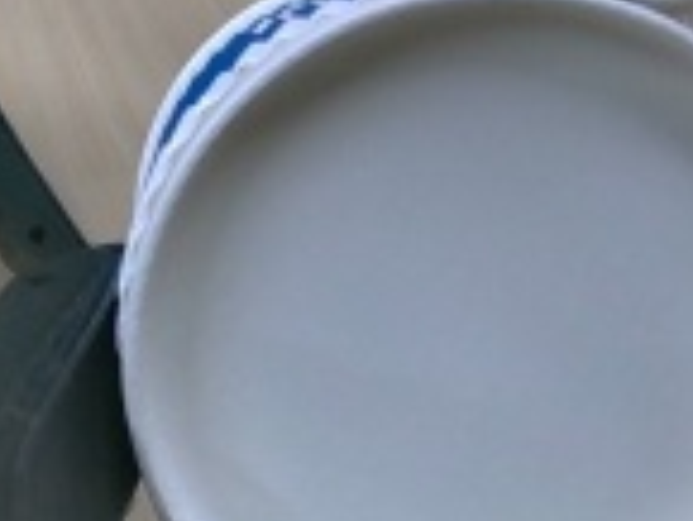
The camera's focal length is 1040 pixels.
[request] What's the range from the camera to the surface at (399, 332)? I need it in cm. Round it. Don't use digits.
[reply] eight centimetres
[request] Need depth of the surface at (64, 403) from the camera. I need it in cm. Round it. Don't use digits.
[reply] seven centimetres
[request] distance from the surface at (64, 403) to the surface at (289, 509)? I need it in cm. Round it. Don't use digits.
[reply] two centimetres
